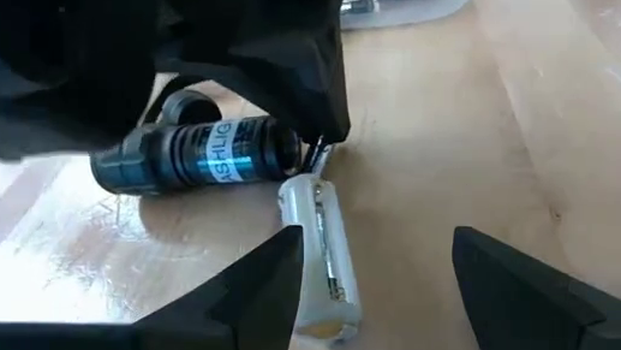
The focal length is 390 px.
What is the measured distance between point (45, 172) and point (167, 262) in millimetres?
125

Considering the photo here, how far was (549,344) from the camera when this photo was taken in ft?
0.20

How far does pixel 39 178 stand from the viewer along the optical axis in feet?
0.73

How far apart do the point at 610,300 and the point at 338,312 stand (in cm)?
6.1

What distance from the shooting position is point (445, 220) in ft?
0.40

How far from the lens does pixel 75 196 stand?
19.8 centimetres

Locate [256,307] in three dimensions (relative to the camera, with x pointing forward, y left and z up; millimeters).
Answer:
(66, 9, -22)

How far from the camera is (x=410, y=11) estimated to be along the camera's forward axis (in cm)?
20.0

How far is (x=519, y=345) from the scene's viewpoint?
7.0 cm

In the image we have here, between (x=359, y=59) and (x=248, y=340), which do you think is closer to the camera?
(x=248, y=340)

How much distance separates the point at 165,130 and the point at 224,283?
0.361 feet

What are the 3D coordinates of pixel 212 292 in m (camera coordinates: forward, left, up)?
(0.068, 0.017, -0.020)

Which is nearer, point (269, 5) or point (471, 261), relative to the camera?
point (471, 261)

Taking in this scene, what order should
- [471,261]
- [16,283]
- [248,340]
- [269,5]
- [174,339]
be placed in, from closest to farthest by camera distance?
[174,339] < [248,340] < [471,261] < [269,5] < [16,283]

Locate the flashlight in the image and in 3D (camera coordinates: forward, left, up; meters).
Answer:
(198, 154), at (0.154, 0.043, 0.008)

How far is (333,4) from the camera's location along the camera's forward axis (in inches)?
4.81

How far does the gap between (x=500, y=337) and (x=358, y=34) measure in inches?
6.80

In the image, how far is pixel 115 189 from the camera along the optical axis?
0.17 metres
